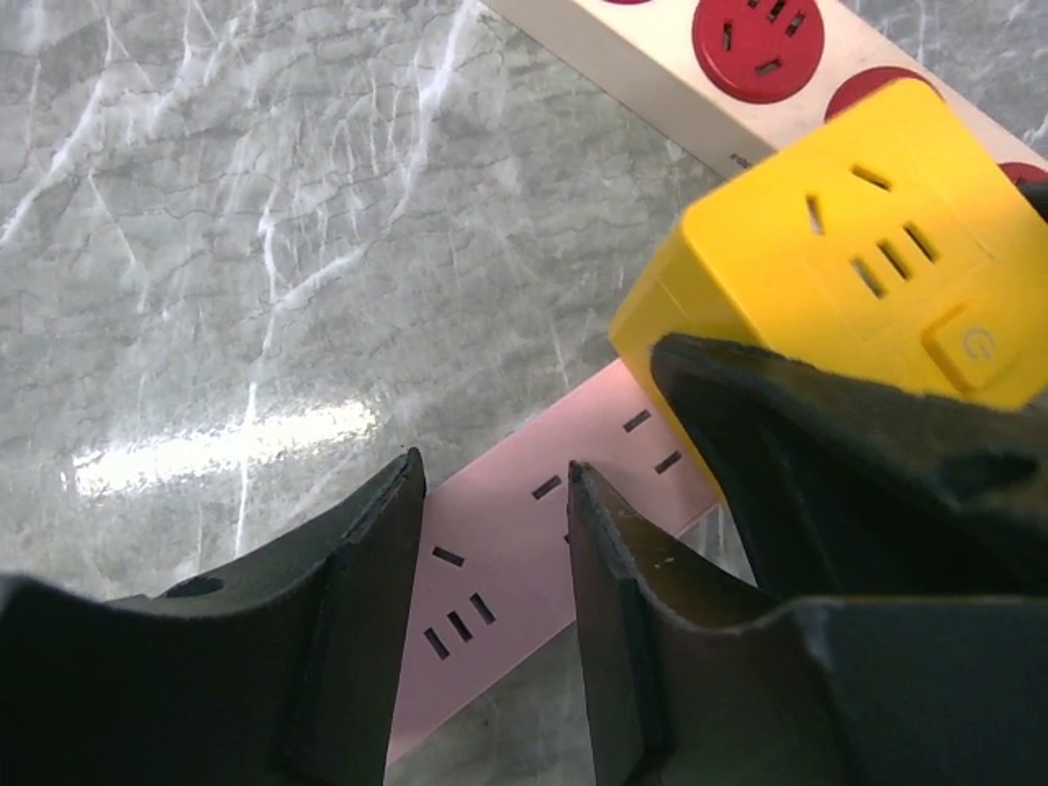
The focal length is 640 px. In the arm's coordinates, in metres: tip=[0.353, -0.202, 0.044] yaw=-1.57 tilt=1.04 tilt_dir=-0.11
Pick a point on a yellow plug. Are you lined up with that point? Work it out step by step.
Yellow plug: pixel (875, 252)
Where the gripper would land if lowered vertically: (493, 474)
Gap right in the picture ~ 0.057 m
Gap up in the picture ~ 0.036 m
Picture right, in the arm's axes = (cos(yaw), sin(yaw)) = (cos(-1.57), sin(-1.57)) = (0.001, -1.000)
Picture up, in the arm's axes = (-sin(yaw), cos(yaw)) = (1.000, 0.001)
Move = gap right * picture right + gap up * picture up = 0.057 * (0.001, -1.000) + 0.036 * (1.000, 0.001) = (0.036, -0.057) m
Target = tip + move = (0.353, -0.202) + (0.036, -0.057) = (0.389, -0.259) m
Distance to move = sqrt(0.036**2 + (-0.057)**2) = 0.067 m
Lined up (within 0.02 m)? 0.067 >= 0.02, so no
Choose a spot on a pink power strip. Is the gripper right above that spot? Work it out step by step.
Pink power strip: pixel (493, 580)
Where the gripper would land if lowered vertically: (493, 474)
Gap right in the picture ~ 0.001 m
Gap up in the picture ~ -0.026 m
Picture right, in the arm's axes = (cos(yaw), sin(yaw)) = (cos(-1.57), sin(-1.57)) = (0.001, -1.000)
Picture up, in the arm's axes = (-sin(yaw), cos(yaw)) = (1.000, 0.001)
Move = gap right * picture right + gap up * picture up = 0.001 * (0.001, -1.000) + (-0.026) * (1.000, 0.001) = (-0.026, -0.001) m
Target = tip + move = (0.353, -0.202) + (-0.026, -0.001) = (0.327, -0.203) m
Distance to move = sqrt((-0.026)**2 + (-0.001)**2) = 0.026 m
Lined up (within 0.02 m)? 0.026 >= 0.02, so no
